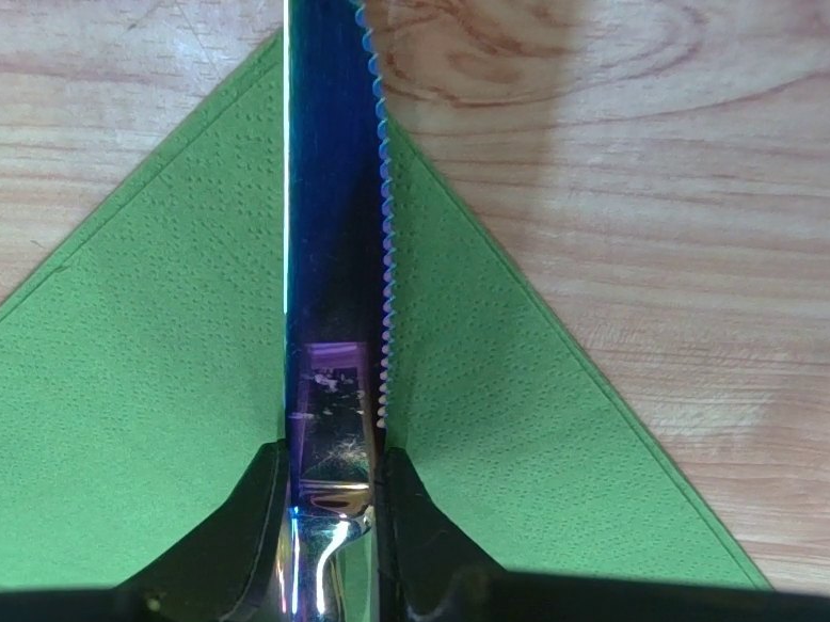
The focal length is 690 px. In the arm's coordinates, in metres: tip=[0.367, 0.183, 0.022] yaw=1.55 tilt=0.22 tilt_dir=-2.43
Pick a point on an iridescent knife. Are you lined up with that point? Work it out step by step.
Iridescent knife: pixel (339, 227)
Going straight down, the gripper lands at: (329, 440)
Gap right in the image ~ 0.004 m
Gap up in the image ~ 0.057 m
Image right, in the arm's axes = (cos(yaw), sin(yaw)) = (cos(1.55), sin(1.55)) = (0.021, 1.000)
Image up, in the arm's axes = (-sin(yaw), cos(yaw)) = (-1.000, 0.021)
Move = gap right * image right + gap up * image up = 0.004 * (0.021, 1.000) + 0.057 * (-1.000, 0.021) = (-0.057, 0.005) m
New position = tip + move = (0.367, 0.183) + (-0.057, 0.005) = (0.310, 0.188) m
Length of the move = sqrt((-0.057)**2 + 0.005**2) = 0.057 m
Lined up (within 0.02 m)? 0.057 >= 0.02, so no
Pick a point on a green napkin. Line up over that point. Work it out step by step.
Green napkin: pixel (74, 439)
Going straight down, the gripper lands at: (329, 440)
Gap right in the image ~ -0.064 m
Gap up in the image ~ -0.009 m
Image right, in the arm's axes = (cos(yaw), sin(yaw)) = (cos(1.55), sin(1.55)) = (0.021, 1.000)
Image up, in the arm's axes = (-sin(yaw), cos(yaw)) = (-1.000, 0.021)
Move = gap right * image right + gap up * image up = -0.064 * (0.021, 1.000) + (-0.009) * (-1.000, 0.021) = (0.008, -0.064) m
New position = tip + move = (0.367, 0.183) + (0.008, -0.064) = (0.375, 0.119) m
Length of the move = sqrt(0.008**2 + (-0.064)**2) = 0.064 m
Lined up already (within 0.02 m)? 0.064 >= 0.02, so no
